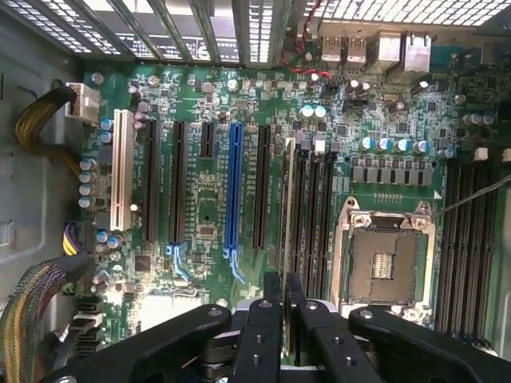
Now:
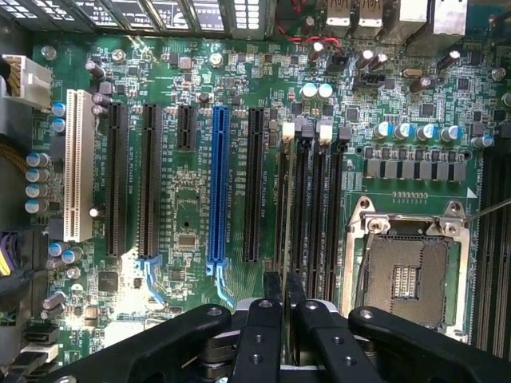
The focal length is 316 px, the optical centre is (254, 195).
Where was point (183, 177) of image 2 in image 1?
[204, 179]
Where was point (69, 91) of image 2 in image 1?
[115, 110]
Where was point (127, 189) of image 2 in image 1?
[159, 189]
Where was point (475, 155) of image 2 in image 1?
[441, 164]
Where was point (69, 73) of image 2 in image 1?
[113, 94]
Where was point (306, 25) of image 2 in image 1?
[306, 59]
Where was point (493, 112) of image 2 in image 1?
[456, 130]
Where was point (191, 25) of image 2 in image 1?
[212, 57]
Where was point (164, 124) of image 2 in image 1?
[190, 136]
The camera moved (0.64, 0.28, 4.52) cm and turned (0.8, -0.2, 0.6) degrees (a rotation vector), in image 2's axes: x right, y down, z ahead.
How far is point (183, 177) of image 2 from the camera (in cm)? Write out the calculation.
Match in image 1: (204, 179)
Lens distortion: small
With the camera's turn undone = (204, 179) rotated by (-0.8, 0.2, -0.6) degrees = (205, 184)
Shift in x = 205 − 183 = 22 px
Pixels from centre = 205 − 254 = -49 px
Depth = (focal length × move right − pixels from centre × move ahead) ÷ shift = (316 × 0.64 − (-49) × 4.52) ÷ 22 = (202.24 − (-221.48)) ÷ 22 = 423.72 ÷ 22 = 19.3 cm
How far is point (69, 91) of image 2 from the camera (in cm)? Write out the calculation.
Match in image 1: (115, 110)
Lens distortion: small
With the camera's turn undone = (115, 110) rotated by (-0.8, 0.2, -0.6) degrees = (116, 116)
Shift in x = 116 − 69 = 47 px
Pixels from centre = 116 − 254 = -138 px
Depth = (focal length × move right − pixels from centre × move ahead) ÷ shift = (316 × 0.64 − (-138) × 4.52) ÷ 47 = (202.24 − (-623.76)) ÷ 47 = 826 ÷ 47 = 17.6 cm
